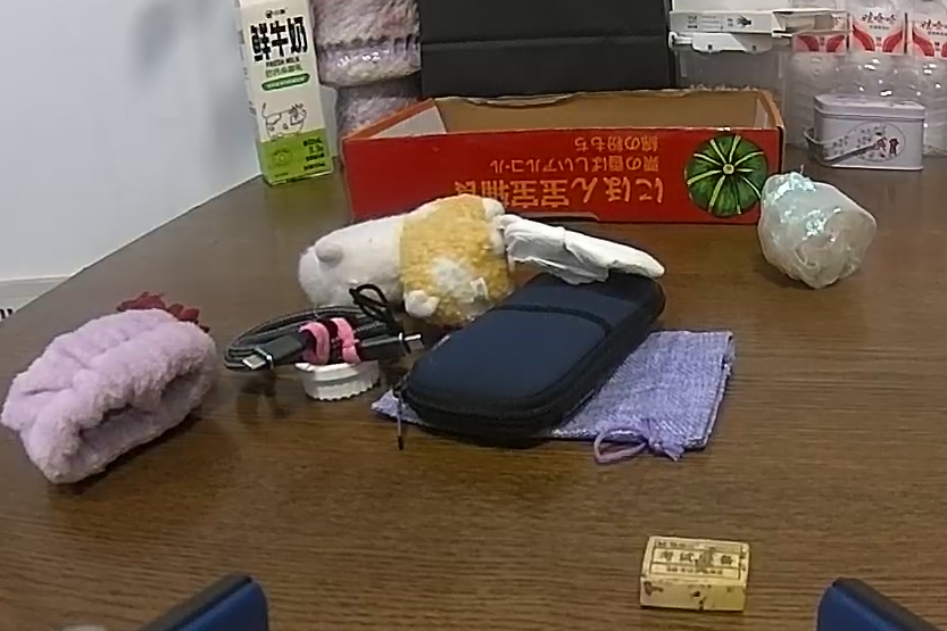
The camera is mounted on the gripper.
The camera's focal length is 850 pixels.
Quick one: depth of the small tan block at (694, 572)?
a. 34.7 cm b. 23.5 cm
b. 23.5 cm
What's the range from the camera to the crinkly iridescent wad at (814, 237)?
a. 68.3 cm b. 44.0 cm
b. 44.0 cm
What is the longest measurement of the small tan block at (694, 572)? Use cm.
3.1 cm
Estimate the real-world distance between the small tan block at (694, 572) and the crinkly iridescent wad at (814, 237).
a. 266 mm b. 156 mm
a. 266 mm
